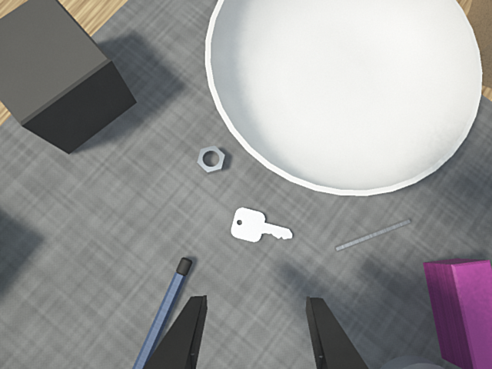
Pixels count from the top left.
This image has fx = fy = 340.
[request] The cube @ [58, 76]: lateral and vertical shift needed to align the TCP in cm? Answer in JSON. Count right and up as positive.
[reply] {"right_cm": -10.3, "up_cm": 8.8}
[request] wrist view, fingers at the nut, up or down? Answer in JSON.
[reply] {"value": "up"}
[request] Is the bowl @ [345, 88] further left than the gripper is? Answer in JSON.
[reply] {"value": false}
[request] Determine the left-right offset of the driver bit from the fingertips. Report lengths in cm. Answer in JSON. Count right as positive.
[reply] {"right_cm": 7.6}
